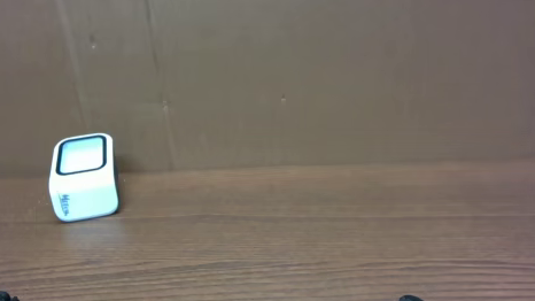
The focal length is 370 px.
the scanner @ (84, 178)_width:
0.09 meters
